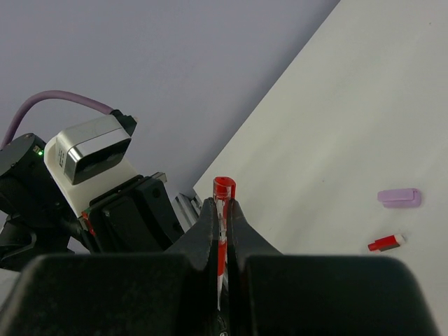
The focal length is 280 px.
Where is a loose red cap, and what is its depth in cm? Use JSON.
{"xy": [386, 243], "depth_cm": 32.9}
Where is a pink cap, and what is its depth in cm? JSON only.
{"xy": [400, 198], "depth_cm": 34.0}
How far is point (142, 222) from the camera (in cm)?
21.2
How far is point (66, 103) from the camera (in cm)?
55.7
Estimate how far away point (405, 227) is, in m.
0.334
